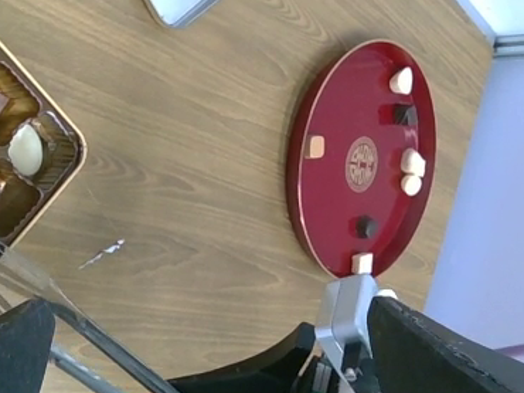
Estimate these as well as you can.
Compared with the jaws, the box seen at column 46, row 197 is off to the left.
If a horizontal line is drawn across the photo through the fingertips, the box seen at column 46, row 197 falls above it.
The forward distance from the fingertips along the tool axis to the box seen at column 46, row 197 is 18.4 cm.
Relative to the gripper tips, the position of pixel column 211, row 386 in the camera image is lower.
